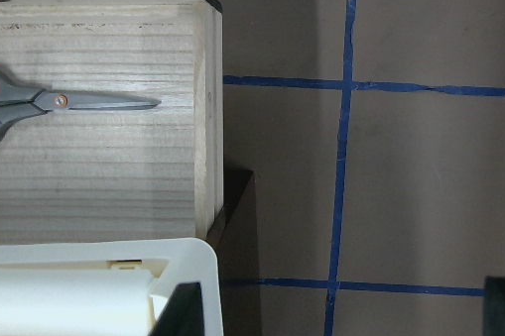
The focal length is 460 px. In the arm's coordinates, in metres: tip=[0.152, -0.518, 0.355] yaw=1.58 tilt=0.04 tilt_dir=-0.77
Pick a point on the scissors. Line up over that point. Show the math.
Scissors: at (11, 103)
Going straight down, the gripper lands at: (326, 137)
Offset right in the image: about -0.273 m
Offset up in the image: about 0.052 m
Image right, in the arm's axes = (cos(yaw), sin(yaw)) = (cos(1.58), sin(1.58)) = (-0.009, 1.000)
Image up, in the arm's axes = (-sin(yaw), cos(yaw)) = (-1.000, -0.009)
Move = offset right * image right + offset up * image up = -0.273 * (-0.009, 1.000) + 0.052 * (-1.000, -0.009) = (-0.050, -0.273) m
Target = tip + move = (0.152, -0.518) + (-0.050, -0.273) = (0.102, -0.791) m
Distance to move = sqrt((-0.050)^2 + (-0.273)^2) = 0.278 m
Already lined up (within 0.02 m)? 0.278 >= 0.02, so no
